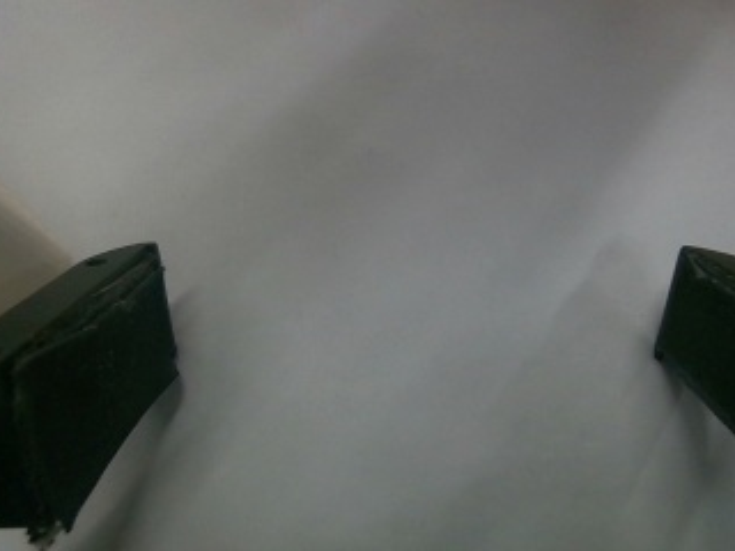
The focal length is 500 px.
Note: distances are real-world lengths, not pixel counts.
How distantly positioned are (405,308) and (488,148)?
0.044 metres

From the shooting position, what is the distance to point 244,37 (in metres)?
0.128

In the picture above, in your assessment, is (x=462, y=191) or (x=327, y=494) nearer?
(x=327, y=494)

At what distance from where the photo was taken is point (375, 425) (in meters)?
0.090

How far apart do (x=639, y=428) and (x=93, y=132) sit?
0.131 meters

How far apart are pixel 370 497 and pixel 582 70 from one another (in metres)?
0.112

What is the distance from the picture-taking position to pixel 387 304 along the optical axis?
99 millimetres

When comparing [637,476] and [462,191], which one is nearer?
[637,476]

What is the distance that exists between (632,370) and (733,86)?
8.4 centimetres

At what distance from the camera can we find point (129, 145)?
0.114 metres

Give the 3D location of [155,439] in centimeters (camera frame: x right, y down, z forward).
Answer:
(-3.7, 2.9, 8.8)

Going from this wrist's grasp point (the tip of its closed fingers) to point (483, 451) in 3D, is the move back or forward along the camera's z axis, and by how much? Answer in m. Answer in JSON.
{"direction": "back", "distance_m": 0.019}

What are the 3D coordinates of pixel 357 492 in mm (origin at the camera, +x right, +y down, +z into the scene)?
(-2, 37, 85)

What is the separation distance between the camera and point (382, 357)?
0.312ft

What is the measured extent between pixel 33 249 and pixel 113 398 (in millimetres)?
39

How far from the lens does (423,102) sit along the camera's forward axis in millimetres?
120

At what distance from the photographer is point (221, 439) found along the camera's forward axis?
0.292 feet

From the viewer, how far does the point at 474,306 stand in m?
0.099

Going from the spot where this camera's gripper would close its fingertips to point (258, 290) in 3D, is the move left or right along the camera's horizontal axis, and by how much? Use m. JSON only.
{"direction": "left", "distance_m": 0.030}

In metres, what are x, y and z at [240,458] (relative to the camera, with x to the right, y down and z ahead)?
(-0.022, 0.032, 0.088)

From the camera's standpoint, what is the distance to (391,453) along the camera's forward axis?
0.289ft

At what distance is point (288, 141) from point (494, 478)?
0.083 m

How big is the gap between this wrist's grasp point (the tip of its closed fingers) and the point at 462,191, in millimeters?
19

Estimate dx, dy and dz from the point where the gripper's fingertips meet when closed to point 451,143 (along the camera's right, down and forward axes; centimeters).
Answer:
(1.2, -2.6, 0.7)

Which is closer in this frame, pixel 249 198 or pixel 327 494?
pixel 327 494
